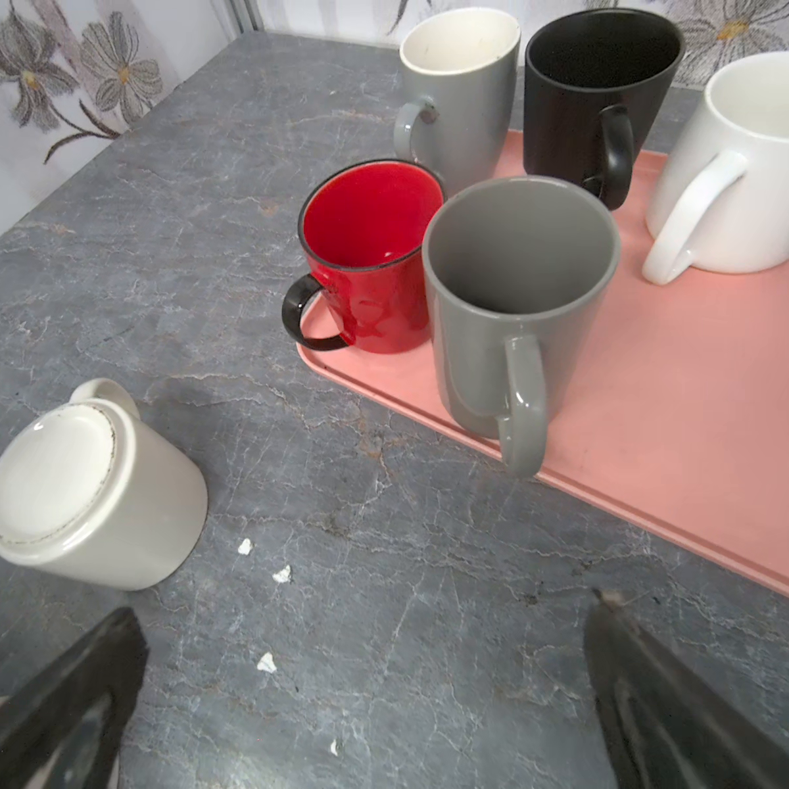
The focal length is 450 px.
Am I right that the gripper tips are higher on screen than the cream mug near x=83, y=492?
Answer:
No.
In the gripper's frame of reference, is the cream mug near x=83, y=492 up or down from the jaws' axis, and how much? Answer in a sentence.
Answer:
It's 5.4 cm down in the gripper's frame.
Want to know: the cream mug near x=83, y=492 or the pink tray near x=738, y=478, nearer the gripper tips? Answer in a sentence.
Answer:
Go with the cream mug.
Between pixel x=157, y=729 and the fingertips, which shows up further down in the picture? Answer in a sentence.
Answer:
Pixel x=157, y=729 is further down in the picture.
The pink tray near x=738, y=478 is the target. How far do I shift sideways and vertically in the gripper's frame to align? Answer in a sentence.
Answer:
Shift 19.9 cm right and 6.1 cm down.
